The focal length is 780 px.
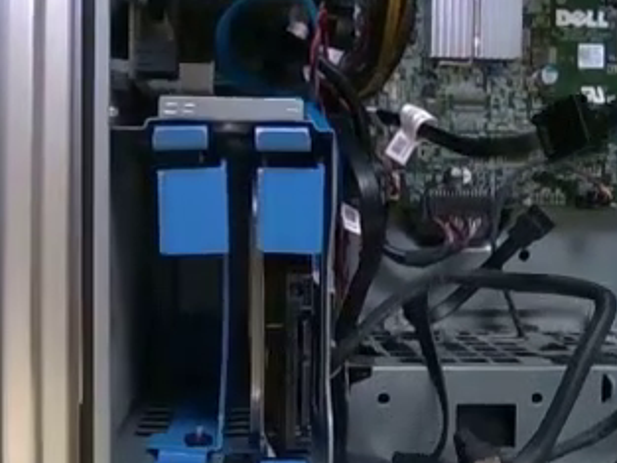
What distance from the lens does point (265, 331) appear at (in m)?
0.246

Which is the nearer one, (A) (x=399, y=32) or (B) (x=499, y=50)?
(A) (x=399, y=32)

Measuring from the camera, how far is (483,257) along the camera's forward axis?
38.7cm

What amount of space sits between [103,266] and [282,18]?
139 mm

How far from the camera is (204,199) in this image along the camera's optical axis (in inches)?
9.29

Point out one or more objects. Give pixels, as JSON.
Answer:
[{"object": "loose cables", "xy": [560, 292]}]

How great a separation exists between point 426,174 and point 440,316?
69 mm

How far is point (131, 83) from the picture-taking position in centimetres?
25.1

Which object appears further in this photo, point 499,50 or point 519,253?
point 519,253

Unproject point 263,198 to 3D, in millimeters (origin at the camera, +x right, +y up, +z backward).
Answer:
(-14, 10, -238)

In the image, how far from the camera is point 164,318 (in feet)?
1.245

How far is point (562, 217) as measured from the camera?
15.80 inches

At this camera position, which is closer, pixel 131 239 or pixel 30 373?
pixel 131 239

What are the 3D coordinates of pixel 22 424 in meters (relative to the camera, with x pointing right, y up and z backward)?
(-0.145, -0.098, -0.386)

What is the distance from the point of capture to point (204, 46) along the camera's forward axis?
1.024 feet

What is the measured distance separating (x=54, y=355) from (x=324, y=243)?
20.4 centimetres

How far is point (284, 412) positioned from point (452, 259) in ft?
0.549

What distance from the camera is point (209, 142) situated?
24.0cm
